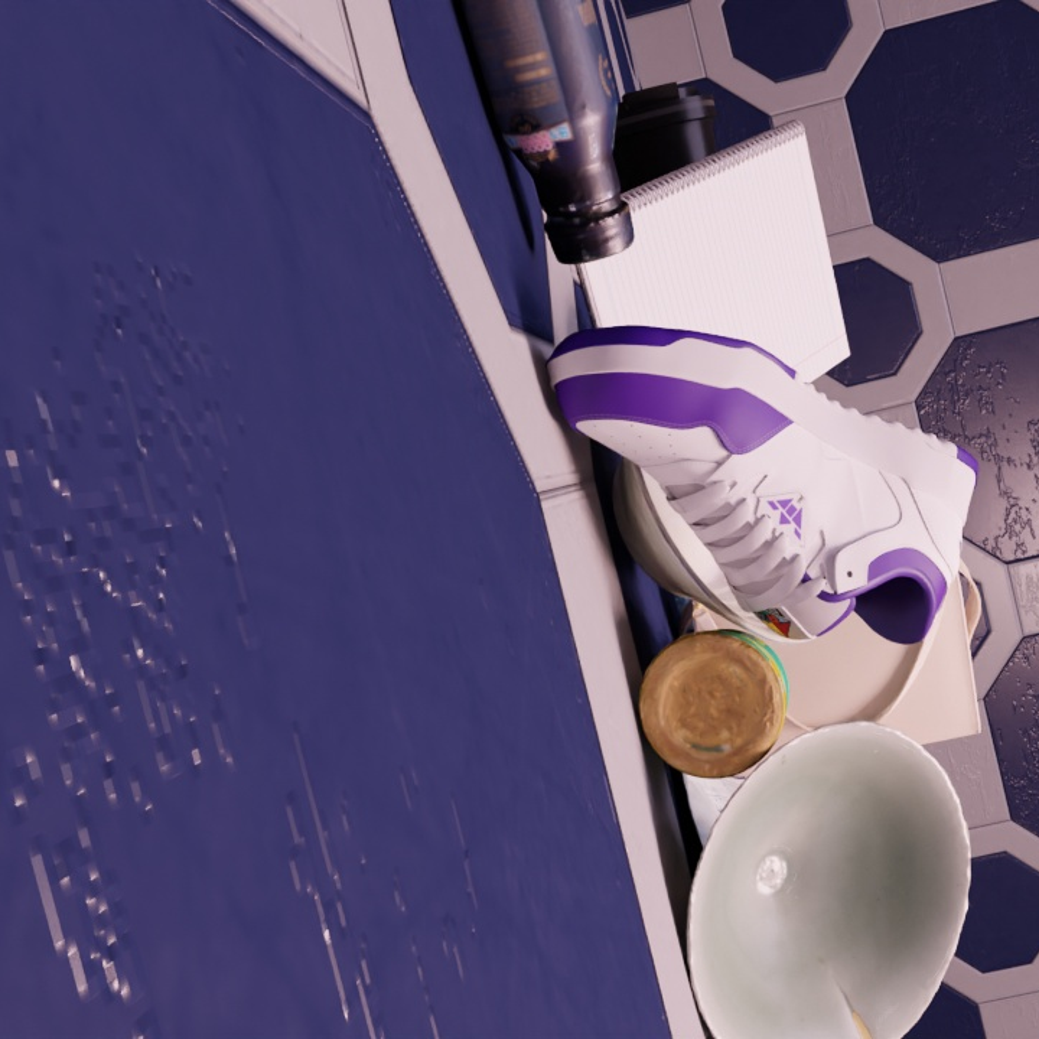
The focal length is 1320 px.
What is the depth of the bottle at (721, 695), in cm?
69.8
